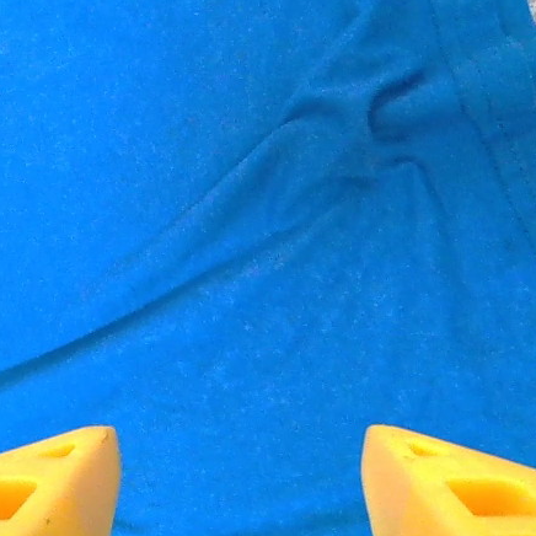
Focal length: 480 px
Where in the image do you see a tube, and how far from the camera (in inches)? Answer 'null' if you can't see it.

null

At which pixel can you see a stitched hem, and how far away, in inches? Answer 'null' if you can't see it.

(510,124), 6.1 inches

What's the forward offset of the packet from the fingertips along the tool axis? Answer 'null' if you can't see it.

null

